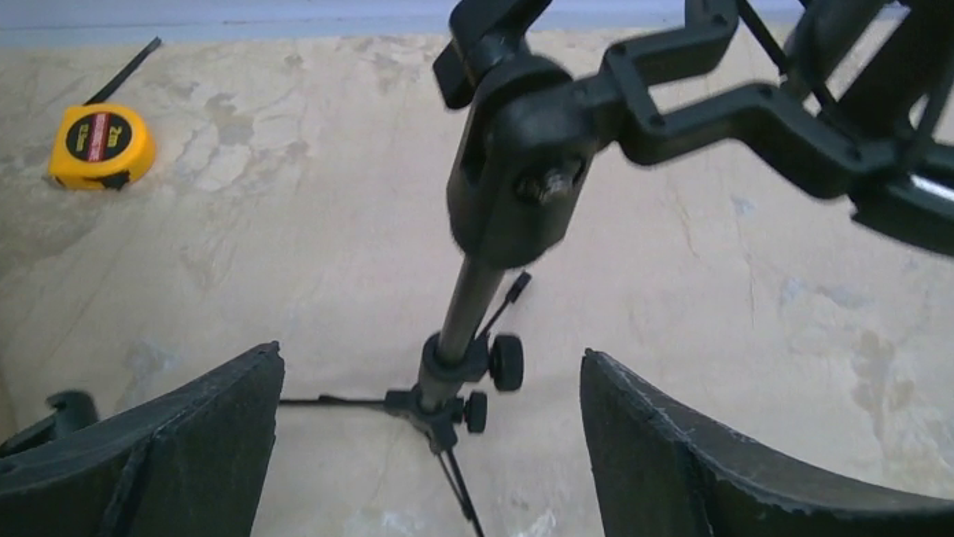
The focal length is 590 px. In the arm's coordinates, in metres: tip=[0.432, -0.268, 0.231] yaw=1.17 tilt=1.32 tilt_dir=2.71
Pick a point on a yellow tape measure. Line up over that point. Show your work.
Yellow tape measure: at (105, 144)
Going straight down, the gripper lands at: (408, 478)
Offset right in the image: about -0.205 m
Offset up in the image: about 0.196 m
Image right, in the arm's axes = (cos(yaw), sin(yaw)) = (cos(1.17), sin(1.17)) = (0.390, 0.921)
Image up, in the arm's axes = (-sin(yaw), cos(yaw)) = (-0.921, 0.390)
Move = offset right * image right + offset up * image up = -0.205 * (0.390, 0.921) + 0.196 * (-0.921, 0.390) = (-0.260, -0.112) m
New position = tip + move = (0.432, -0.268) + (-0.260, -0.112) = (0.172, -0.380) m
Length of the move = sqrt((-0.260)^2 + (-0.112)^2) = 0.283 m
Lined up already (within 0.02 m)? 0.283 >= 0.02, so no
